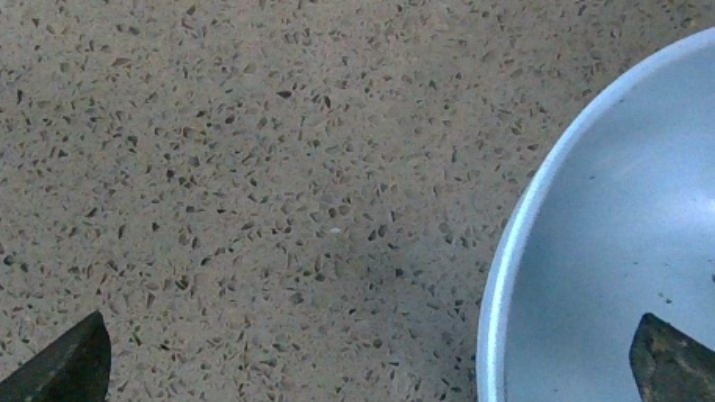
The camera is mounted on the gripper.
- Check the distance from my fingertips to the blue bowl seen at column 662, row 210. Report lengths in centimetres. A rough figure will do. Reply in plain English.
- About 11 centimeters.
